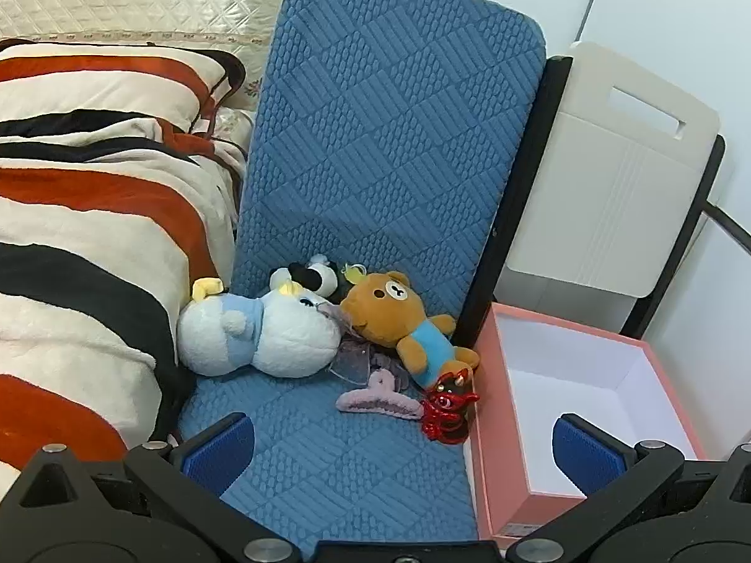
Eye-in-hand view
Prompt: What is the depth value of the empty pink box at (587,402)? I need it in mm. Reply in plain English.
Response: The range from the camera to the empty pink box at (587,402) is 712 mm.

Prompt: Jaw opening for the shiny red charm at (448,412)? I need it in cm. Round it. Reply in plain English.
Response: Side to side, the width of the shiny red charm at (448,412) is about 8 cm.

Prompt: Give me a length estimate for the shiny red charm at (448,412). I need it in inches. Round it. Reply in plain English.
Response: In real life, the shiny red charm at (448,412) is about 5 in long.

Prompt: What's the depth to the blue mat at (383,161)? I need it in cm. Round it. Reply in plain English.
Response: The estimated depth of the blue mat at (383,161) from the camera is 58 cm.

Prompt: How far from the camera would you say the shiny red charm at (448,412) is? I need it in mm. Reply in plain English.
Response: The estimated depth of the shiny red charm at (448,412) from the camera is 571 mm.

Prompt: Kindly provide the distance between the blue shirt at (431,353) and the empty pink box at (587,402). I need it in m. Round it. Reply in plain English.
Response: The segment joining the blue shirt at (431,353) and the empty pink box at (587,402) has a length of 0.36 m.

